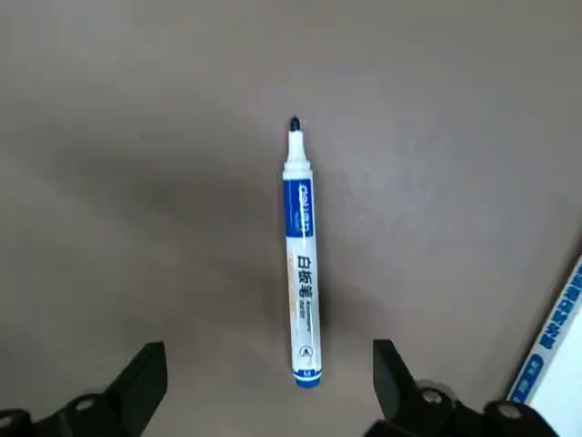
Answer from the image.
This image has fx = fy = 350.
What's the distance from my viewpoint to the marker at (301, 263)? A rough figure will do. Approximately 17 centimetres.
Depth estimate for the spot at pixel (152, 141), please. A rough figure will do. I'd estimate 18 centimetres.
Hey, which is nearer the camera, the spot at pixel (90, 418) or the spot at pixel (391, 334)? The spot at pixel (90, 418).
